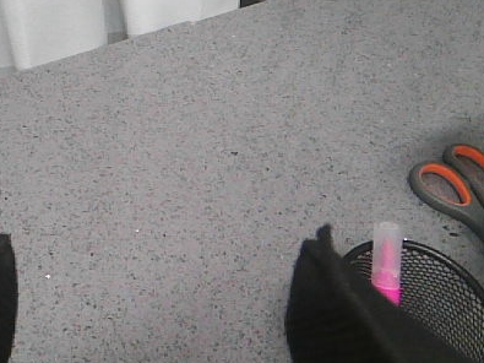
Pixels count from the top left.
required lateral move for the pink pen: right
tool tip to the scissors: 0.445 m
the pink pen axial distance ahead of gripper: 0.189 m
